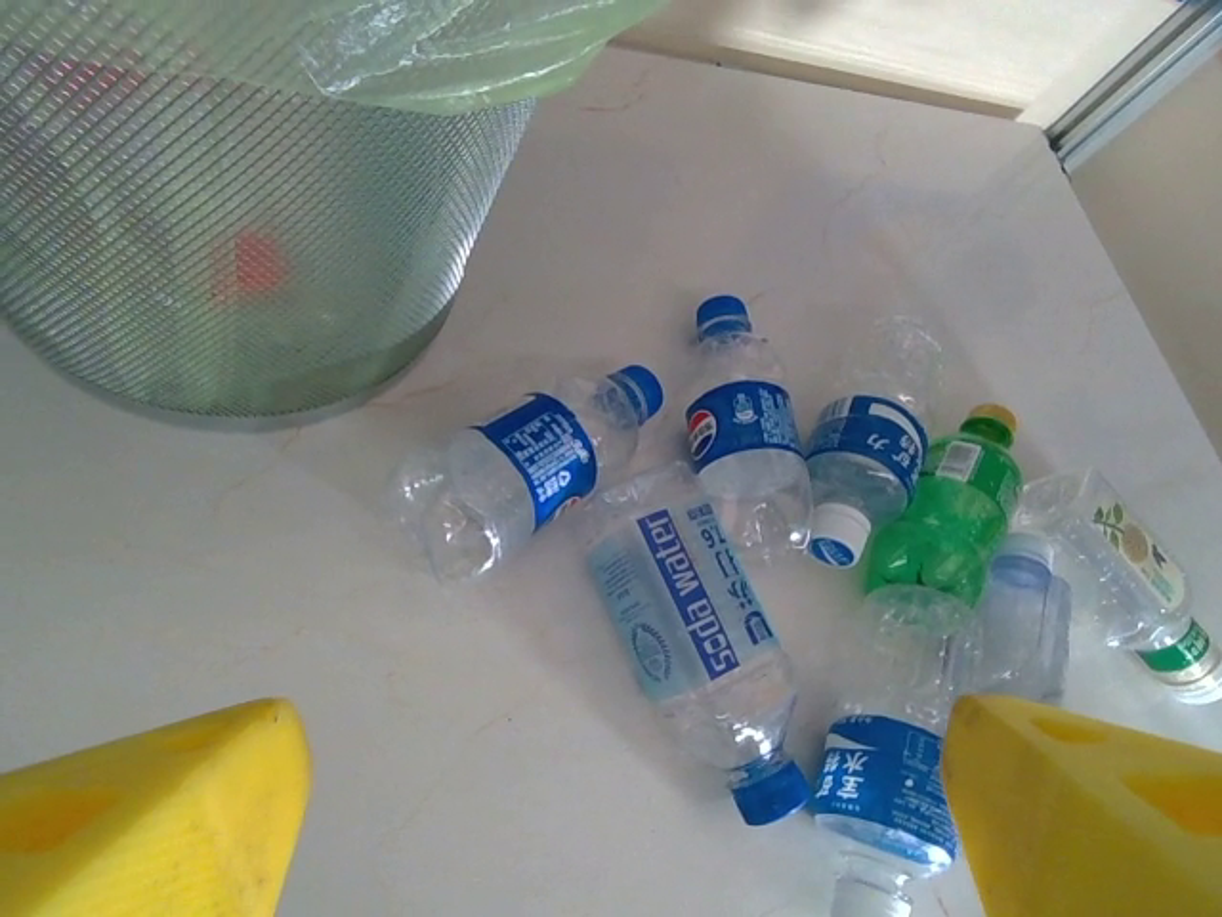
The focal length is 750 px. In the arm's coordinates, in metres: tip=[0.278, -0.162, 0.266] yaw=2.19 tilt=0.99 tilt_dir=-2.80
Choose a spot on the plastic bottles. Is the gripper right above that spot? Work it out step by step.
Plastic bottles: pixel (688, 612)
Where the gripper would land: (387, 818)
Offset right in the image ≈ 0.108 m
Offset up in the image ≈ 0.079 m
Image right, in the arm's axes = (cos(yaw), sin(yaw)) = (cos(2.19), sin(2.19)) = (-0.580, 0.814)
Image up, in the arm's axes = (-sin(yaw), cos(yaw)) = (-0.814, -0.580)
Move = offset right × image right + offset up × image up = 0.108 × (-0.580, 0.814) + 0.079 × (-0.814, -0.580) = (-0.127, 0.042) m
Goal = tip + move = (0.278, -0.162) + (-0.127, 0.042) = (0.151, -0.120) m
Distance to move = √((-0.127)² + 0.042²) = 0.134 m
Lined up (within 0.02 m)? 0.134 ≥ 0.02, so no
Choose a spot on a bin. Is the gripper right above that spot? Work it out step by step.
Bin: pixel (251, 213)
Where the gripper would land: (387, 818)
Offset right in the image ≈ -0.076 m
Offset up in the image ≈ 0.150 m
Image right, in the arm's axes = (cos(yaw), sin(yaw)) = (cos(2.19), sin(2.19)) = (-0.580, 0.814)
Image up, in the arm's axes = (-sin(yaw), cos(yaw)) = (-0.814, -0.580)
Move = offset right × image right + offset up × image up = -0.076 × (-0.580, 0.814) + 0.150 × (-0.814, -0.580) = (-0.078, -0.149) m
Goal = tip + move = (0.278, -0.162) + (-0.078, -0.149) = (0.200, -0.311) m
Distance to move = √((-0.078)² + (-0.149)²) = 0.168 m
Lined up (within 0.02 m)? 0.168 ≥ 0.02, so no
